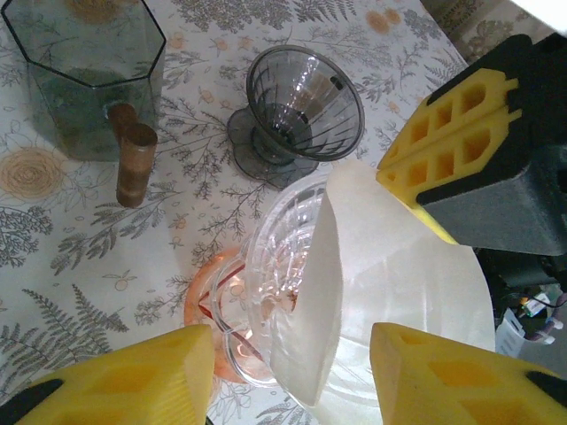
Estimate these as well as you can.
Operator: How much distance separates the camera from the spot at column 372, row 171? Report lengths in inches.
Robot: about 6.0 inches
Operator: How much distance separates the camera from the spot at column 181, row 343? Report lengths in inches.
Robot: about 3.1 inches
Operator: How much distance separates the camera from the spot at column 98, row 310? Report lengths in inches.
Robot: about 9.5 inches
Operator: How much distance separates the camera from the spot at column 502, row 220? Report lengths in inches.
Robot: about 4.3 inches
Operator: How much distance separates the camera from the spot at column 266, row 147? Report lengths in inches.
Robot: about 12.5 inches
